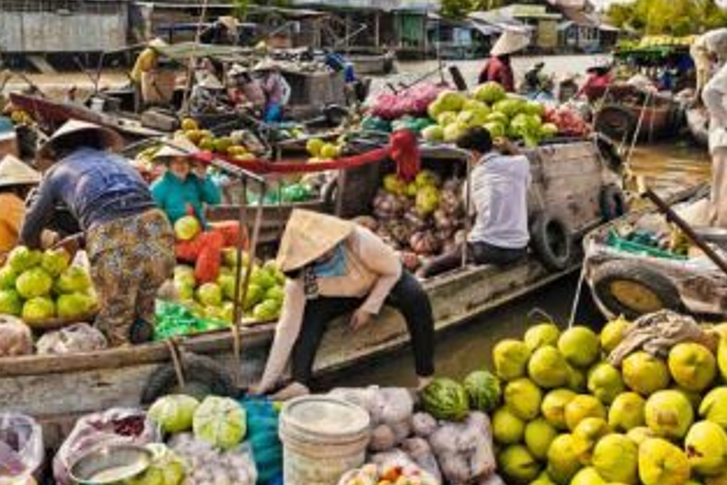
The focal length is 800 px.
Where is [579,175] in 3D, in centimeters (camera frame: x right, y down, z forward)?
(207, -66, 789)

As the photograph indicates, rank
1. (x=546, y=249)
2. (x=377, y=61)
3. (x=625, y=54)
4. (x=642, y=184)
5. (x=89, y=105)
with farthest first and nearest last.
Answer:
(x=377, y=61), (x=625, y=54), (x=89, y=105), (x=546, y=249), (x=642, y=184)

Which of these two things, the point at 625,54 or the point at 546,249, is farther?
the point at 625,54

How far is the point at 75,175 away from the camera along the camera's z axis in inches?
176

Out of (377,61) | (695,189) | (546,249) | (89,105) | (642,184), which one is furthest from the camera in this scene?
(377,61)

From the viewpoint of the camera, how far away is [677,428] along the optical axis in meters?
3.51

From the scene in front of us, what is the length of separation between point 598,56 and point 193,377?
57252 millimetres

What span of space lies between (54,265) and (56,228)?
2.52 m

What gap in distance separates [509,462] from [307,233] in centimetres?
148

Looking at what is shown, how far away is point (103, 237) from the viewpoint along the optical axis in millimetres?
4370

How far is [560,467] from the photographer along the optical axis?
3.68 meters

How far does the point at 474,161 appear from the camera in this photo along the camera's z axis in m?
6.27

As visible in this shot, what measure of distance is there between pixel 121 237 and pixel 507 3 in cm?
6660

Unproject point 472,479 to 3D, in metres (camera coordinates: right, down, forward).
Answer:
(0.49, 1.07, 3.74)

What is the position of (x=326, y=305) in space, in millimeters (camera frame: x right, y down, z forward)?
(-217, 350, 4563)

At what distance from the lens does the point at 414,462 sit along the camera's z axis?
3.61 meters

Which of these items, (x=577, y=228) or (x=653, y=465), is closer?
(x=653, y=465)

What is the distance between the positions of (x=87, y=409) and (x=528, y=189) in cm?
426

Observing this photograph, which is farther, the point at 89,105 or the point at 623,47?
the point at 623,47

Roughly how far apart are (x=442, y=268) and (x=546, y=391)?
8.88ft

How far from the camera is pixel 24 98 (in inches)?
514

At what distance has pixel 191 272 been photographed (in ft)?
19.0

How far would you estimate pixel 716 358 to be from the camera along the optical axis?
145 inches
